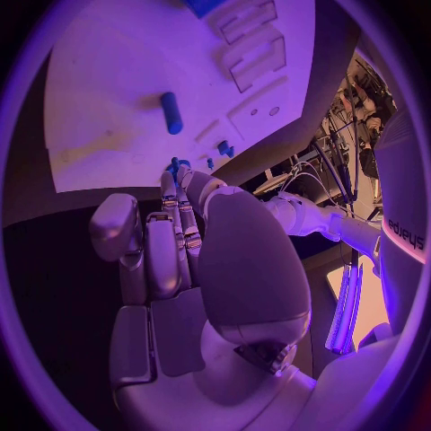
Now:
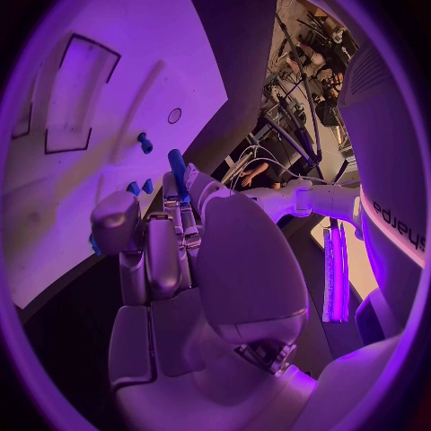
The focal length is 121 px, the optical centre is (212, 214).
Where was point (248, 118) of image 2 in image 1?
[304, 138]
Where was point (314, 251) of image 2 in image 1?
[327, 296]
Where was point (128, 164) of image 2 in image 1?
[234, 124]
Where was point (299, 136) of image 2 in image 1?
[341, 171]
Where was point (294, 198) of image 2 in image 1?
[328, 220]
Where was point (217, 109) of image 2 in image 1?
[292, 121]
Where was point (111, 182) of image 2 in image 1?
[217, 129]
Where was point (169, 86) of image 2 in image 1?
[282, 90]
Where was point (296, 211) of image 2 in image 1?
[327, 232]
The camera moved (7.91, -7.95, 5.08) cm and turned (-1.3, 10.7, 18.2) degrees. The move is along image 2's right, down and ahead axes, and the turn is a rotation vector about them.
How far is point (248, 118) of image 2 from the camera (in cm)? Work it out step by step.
Same point in image 1: (304, 138)
Lens distortion: too large to triangulate
Depth ≈ 38.9 cm
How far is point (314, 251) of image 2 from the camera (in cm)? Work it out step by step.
Same point in image 1: (327, 296)
Lens distortion: too large to triangulate
Depth ≈ 163.9 cm
